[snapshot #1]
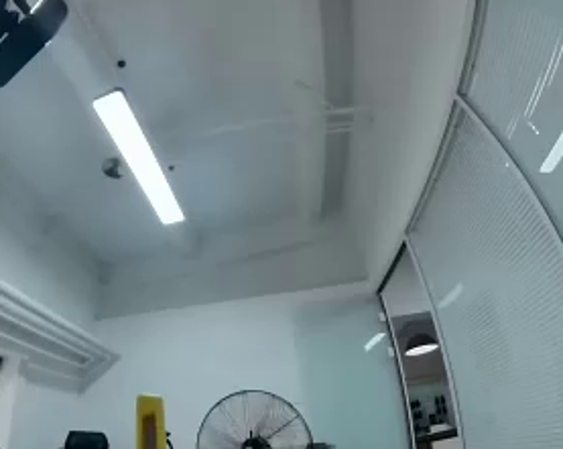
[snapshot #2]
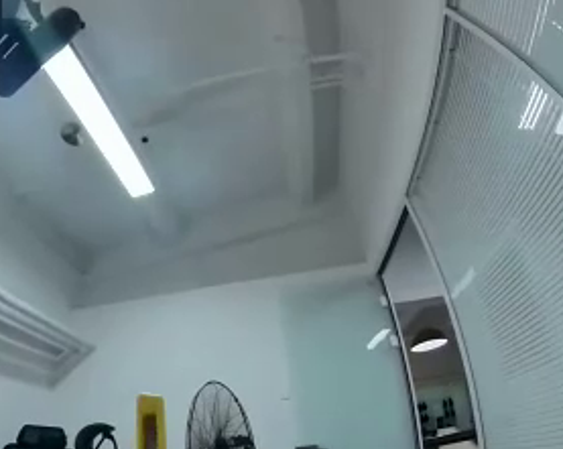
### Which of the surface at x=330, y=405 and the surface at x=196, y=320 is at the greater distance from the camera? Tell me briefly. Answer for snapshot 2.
It's the surface at x=196, y=320.

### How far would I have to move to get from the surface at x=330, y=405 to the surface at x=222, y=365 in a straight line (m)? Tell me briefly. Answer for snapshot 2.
Roughly 0.92 m.

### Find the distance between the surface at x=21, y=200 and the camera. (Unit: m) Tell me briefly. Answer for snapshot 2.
The depth is 2.37 m.

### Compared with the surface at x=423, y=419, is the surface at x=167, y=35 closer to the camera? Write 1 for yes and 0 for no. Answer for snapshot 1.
1

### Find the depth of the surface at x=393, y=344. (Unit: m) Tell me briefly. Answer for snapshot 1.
That's 2.85 m.

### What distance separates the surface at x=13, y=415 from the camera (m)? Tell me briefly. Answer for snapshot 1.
1.48 m from the camera.

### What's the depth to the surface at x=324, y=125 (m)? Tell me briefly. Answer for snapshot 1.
Looks like 2.79 m.

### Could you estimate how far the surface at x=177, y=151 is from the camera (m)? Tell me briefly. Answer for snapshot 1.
It's about 2.73 m away.

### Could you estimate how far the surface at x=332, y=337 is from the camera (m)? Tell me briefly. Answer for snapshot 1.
I'd estimate 2.90 m.

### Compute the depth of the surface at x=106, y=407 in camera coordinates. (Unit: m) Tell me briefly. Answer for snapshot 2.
Roughly 2.09 m from the viewpoint.

